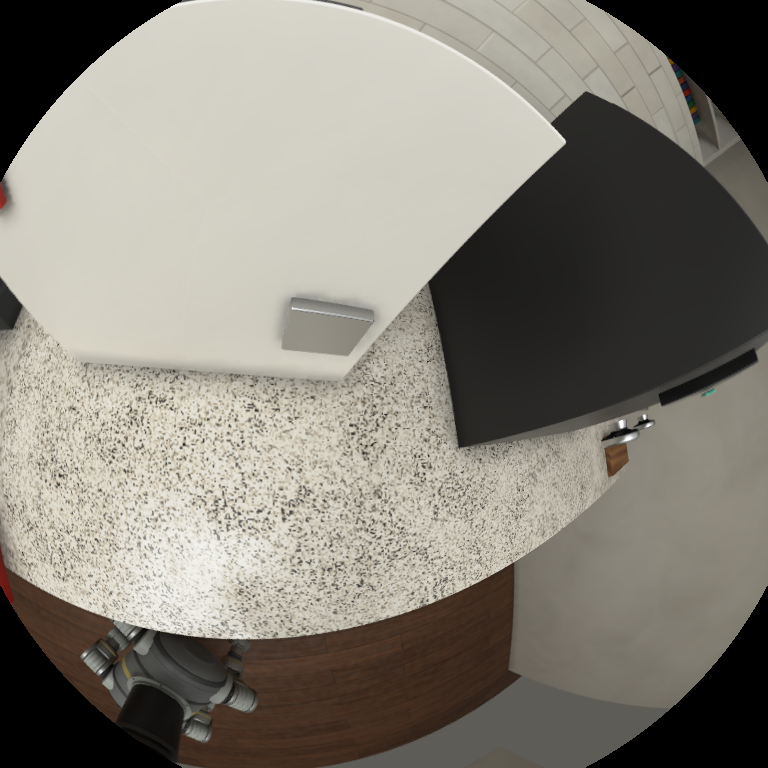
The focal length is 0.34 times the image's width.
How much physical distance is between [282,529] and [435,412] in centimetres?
25.1

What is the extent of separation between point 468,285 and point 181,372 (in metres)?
0.400

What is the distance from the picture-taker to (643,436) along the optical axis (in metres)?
0.819

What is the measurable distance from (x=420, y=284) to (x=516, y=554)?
456 mm

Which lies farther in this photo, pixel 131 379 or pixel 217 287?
pixel 131 379

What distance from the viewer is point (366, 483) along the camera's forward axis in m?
0.288

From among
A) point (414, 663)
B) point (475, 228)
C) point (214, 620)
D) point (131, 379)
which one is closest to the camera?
point (475, 228)

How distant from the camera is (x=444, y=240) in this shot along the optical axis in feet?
0.404

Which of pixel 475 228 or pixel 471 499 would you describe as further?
pixel 471 499

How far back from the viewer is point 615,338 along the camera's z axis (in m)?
0.169

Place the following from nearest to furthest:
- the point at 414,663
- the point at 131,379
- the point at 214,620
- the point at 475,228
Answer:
the point at 475,228
the point at 214,620
the point at 131,379
the point at 414,663

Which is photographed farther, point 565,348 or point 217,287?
point 565,348

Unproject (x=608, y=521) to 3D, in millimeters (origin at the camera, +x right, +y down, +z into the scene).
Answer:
(1214, 743, 899)

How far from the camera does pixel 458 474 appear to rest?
348 mm

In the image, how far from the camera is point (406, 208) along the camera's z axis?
0.103 m

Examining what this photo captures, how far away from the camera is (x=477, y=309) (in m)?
0.342

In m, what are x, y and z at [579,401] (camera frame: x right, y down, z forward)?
(0.190, 0.017, 0.204)

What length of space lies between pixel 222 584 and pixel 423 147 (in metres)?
0.368

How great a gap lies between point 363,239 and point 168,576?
35.0 cm

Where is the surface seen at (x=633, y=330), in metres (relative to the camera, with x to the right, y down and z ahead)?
(0.219, -0.047, 0.152)

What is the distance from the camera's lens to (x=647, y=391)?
14.0 centimetres

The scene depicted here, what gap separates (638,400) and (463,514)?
0.273 metres

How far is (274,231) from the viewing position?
106 millimetres
